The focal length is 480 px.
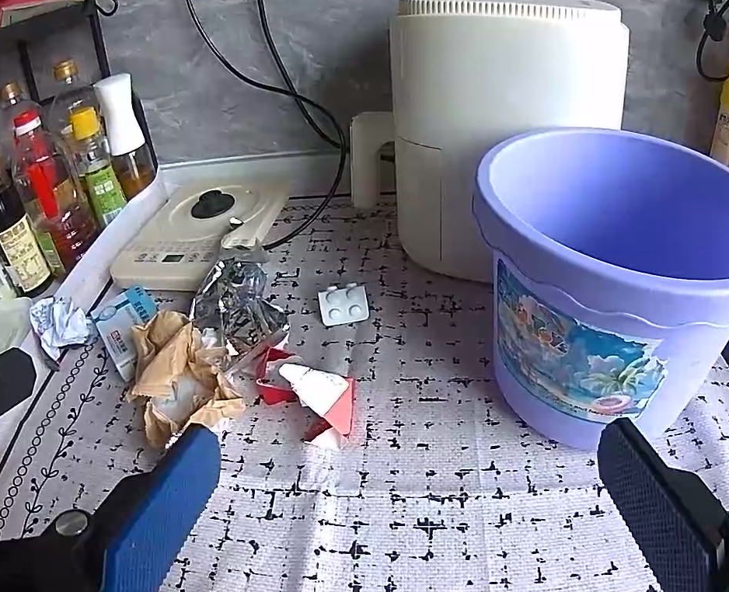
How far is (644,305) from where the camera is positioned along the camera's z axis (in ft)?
0.58

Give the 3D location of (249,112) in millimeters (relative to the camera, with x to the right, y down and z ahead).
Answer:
(-156, -241, 588)

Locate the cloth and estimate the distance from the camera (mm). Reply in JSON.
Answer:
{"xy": [408, 570], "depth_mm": 247}

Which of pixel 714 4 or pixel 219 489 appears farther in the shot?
pixel 714 4

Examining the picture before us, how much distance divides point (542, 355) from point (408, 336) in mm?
162

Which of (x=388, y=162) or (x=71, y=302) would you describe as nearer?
(x=71, y=302)

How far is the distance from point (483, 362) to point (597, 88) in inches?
9.17

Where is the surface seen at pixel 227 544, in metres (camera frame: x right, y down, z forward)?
(-0.091, 0.159, 0.269)

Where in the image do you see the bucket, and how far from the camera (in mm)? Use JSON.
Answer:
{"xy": [626, 283], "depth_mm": 177}

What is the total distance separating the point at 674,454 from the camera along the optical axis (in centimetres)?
27.3

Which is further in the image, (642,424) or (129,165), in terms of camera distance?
(129,165)

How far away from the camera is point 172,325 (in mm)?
367

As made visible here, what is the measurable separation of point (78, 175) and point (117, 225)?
0.285 ft

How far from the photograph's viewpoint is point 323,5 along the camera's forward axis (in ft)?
1.61

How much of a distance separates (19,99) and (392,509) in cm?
66.8

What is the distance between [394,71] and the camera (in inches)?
14.60

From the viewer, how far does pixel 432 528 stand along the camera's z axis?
26.6 centimetres

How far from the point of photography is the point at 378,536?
26.7 centimetres

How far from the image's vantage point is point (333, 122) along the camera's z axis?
58.6cm
